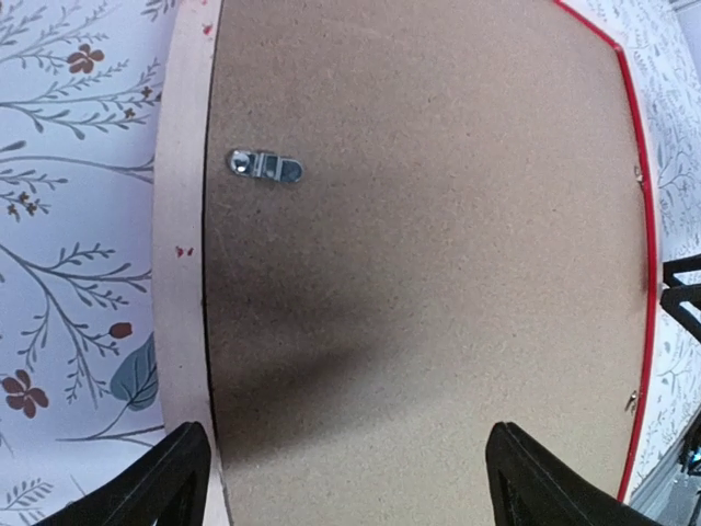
How far away from the viewer does point (250,111) sit?

127 mm

Between point (535,159) and the metal turn clip at pixel (265,167), what's the distance?

144 mm

At what distance from the camera does point (266,171) appear?

129 mm

What's the depth to the metal turn clip at pixel (265,167)?

129 mm

Tell me the distance between point (31,147) and point (266,171).

91 mm

Estimate depth: point (31,147).

97 mm

